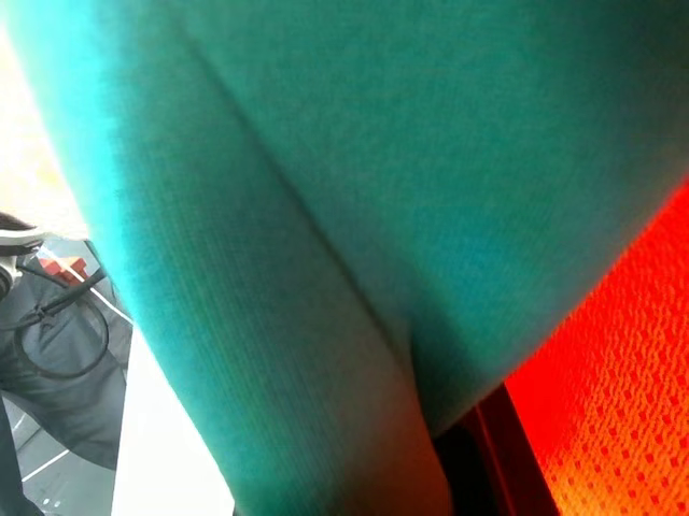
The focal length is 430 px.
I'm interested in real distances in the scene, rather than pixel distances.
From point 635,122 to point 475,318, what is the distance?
3.5 cm

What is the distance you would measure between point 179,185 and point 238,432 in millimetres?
33

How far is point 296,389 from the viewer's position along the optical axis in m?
0.05

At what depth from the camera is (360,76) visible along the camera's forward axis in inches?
2.15

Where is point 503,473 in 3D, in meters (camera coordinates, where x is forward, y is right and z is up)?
(0.061, 0.024, -0.031)

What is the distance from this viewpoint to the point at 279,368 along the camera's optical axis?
0.05 metres

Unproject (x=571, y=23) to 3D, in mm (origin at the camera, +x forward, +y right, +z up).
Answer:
(54, 30, 30)

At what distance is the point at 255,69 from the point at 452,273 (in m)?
0.04

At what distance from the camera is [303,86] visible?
5.5cm

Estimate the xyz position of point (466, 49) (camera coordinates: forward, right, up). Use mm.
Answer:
(54, 16, 27)

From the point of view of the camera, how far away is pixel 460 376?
6.4cm

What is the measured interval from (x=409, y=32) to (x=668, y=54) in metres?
0.04

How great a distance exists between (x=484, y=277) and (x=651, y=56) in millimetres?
37

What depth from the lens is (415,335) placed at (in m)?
0.06

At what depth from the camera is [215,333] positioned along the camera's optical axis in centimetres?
5.4

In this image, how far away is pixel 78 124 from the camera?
53 mm

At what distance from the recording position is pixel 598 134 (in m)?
0.06

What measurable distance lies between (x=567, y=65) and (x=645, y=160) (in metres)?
0.02
